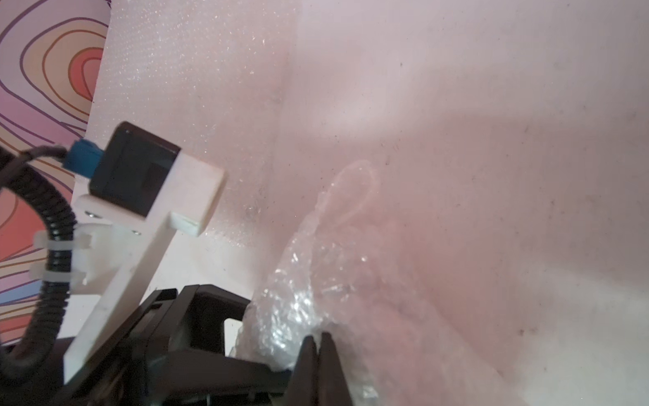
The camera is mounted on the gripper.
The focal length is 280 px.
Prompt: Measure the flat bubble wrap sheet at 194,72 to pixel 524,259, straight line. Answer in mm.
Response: About 353 mm.

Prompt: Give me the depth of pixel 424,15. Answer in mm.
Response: 185 mm.

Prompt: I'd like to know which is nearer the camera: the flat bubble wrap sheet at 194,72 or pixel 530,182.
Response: That would be pixel 530,182.

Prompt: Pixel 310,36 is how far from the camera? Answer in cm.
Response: 23.5 cm, roughly.

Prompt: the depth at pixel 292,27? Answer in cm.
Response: It's 24.8 cm away.

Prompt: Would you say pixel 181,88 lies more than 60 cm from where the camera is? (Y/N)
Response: N.

